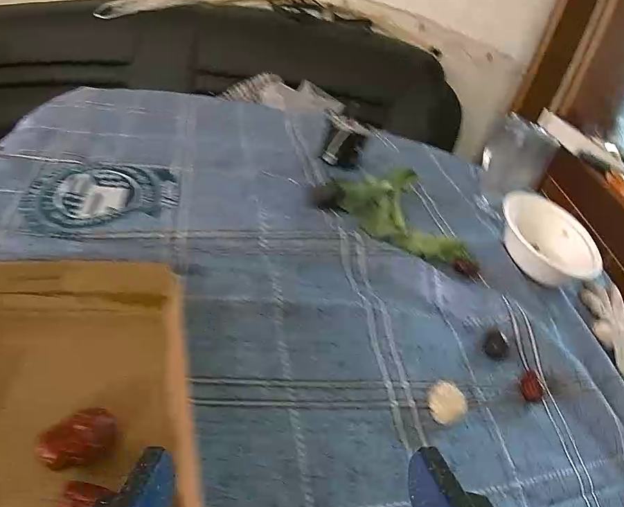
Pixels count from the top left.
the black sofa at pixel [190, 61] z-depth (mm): 1176
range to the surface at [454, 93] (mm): 1396
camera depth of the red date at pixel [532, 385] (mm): 308
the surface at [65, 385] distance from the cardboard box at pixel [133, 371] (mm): 43
